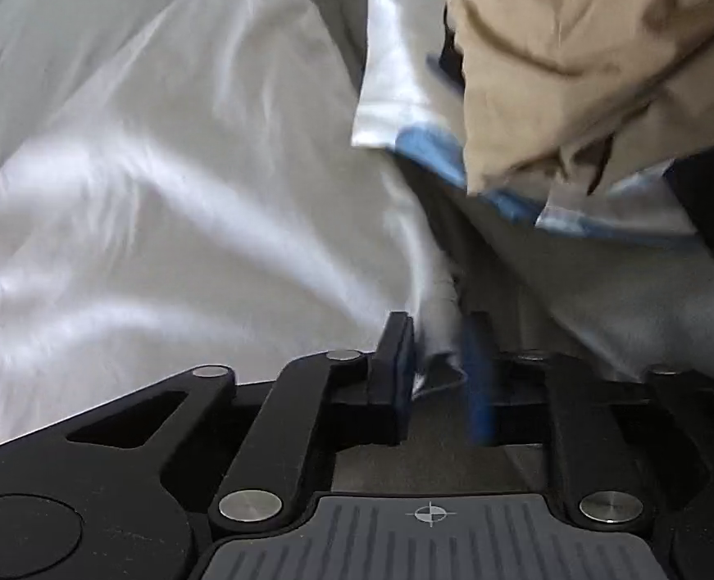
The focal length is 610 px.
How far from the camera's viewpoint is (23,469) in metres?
0.067

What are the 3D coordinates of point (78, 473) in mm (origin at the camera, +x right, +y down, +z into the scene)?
(-34, 23, 67)

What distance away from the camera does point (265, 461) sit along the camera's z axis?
7.2 cm

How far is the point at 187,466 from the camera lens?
75 millimetres

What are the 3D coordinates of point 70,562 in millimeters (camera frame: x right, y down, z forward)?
(-30, 28, 53)

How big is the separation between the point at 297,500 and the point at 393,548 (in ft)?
0.043

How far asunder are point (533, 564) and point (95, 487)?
0.048 metres

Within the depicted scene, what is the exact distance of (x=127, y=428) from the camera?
8.4cm

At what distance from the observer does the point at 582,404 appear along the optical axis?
0.081 metres

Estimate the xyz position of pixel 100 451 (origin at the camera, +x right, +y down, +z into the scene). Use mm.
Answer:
(-33, 21, 72)

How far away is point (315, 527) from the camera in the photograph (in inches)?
2.38

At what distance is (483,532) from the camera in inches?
2.28

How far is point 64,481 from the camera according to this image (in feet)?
0.216

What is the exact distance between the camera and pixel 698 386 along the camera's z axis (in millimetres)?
82
